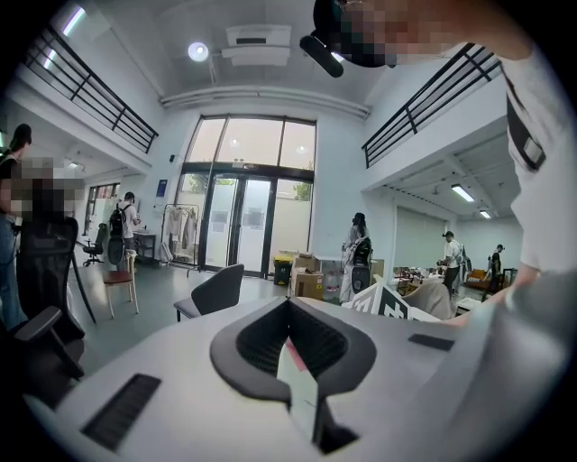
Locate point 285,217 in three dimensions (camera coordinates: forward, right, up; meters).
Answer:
(3.244, -0.048, 0.322)

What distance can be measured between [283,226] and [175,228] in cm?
256.5

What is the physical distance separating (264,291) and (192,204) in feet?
8.96

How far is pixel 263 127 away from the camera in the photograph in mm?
3269

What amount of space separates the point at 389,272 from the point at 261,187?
13.337 ft

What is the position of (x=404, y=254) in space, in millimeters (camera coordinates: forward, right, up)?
(3264, 3432, -665)

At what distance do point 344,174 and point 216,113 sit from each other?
412.1 centimetres

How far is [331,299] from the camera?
230.1 cm

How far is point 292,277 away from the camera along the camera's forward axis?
253.8 cm

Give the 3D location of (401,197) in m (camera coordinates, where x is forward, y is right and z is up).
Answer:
(3.217, 3.306, 0.992)

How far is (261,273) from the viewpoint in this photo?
3141 millimetres

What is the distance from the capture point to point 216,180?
308.7cm

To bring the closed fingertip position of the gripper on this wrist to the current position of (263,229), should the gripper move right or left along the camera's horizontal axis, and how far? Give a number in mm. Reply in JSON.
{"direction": "left", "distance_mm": 565}

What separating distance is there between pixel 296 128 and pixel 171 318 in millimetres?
4782

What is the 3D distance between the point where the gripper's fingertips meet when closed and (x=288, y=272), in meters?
2.85

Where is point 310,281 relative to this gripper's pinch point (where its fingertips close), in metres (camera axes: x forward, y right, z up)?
(2.096, 0.383, -0.786)

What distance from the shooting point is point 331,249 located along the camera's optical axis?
9.996 ft

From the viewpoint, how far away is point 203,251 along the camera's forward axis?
2.98 metres

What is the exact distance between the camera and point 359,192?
10.240ft

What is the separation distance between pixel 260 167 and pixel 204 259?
2646 mm

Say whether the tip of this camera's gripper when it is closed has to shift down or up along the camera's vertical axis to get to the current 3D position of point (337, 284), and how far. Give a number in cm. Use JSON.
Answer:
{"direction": "down", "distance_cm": 94.4}

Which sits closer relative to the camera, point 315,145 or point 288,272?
point 288,272

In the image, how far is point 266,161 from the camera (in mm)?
3229
